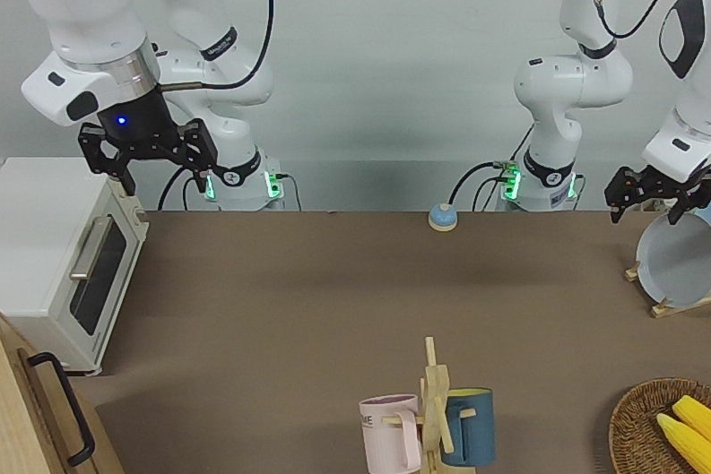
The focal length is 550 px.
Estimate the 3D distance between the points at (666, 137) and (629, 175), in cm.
10.2
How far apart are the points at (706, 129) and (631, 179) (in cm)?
13.2
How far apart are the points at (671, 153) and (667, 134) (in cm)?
2.7
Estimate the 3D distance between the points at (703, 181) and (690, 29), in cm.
23.3
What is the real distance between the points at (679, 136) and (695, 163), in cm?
4.1
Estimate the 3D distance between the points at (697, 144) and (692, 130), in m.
0.019
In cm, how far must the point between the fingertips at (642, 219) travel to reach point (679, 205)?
5.5
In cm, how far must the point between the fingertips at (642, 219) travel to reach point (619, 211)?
5.8
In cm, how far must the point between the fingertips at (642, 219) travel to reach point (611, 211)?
6.0
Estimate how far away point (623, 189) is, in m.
0.803
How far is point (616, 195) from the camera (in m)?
0.813
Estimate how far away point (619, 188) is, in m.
0.801
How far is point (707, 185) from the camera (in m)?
0.795
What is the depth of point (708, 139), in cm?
67.6
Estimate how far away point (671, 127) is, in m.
0.695
